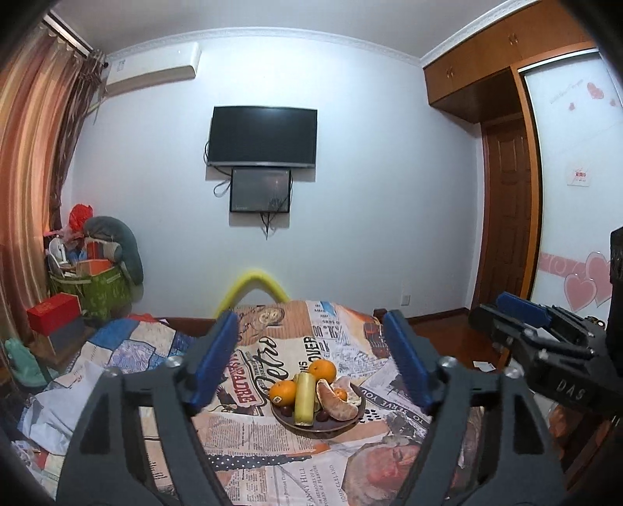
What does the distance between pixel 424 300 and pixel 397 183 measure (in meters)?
1.099

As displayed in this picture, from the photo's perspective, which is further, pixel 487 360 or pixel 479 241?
pixel 479 241

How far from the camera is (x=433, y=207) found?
188.1cm

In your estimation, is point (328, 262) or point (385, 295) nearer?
point (328, 262)

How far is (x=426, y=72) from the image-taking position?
5.226 feet

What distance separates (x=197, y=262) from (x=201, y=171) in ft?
2.083

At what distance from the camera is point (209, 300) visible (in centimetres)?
160.1

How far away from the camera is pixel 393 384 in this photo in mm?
494

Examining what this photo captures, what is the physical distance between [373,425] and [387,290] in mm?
1636

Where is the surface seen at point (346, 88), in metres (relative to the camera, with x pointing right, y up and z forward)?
(0.268, 1.276, 1.555)

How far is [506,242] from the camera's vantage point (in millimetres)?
1643

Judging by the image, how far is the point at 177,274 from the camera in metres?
1.524

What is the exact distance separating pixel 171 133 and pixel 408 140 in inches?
73.13

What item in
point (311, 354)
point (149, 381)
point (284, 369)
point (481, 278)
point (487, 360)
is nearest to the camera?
point (149, 381)

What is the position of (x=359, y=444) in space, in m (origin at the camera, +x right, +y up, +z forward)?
(0.083, -0.340, 0.314)

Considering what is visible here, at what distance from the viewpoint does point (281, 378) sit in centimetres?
53.1

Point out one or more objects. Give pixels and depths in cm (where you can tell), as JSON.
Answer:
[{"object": "peeled citrus", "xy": [336, 405], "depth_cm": 38.5}, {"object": "patchwork bedcover", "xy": [116, 350]}, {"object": "cloth", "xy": [272, 459]}, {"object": "red box", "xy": [54, 317]}, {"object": "dark round plate", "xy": [350, 422], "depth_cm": 35.6}, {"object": "TV", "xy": [263, 136], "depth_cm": 143.4}]

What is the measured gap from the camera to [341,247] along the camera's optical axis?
5.761 ft
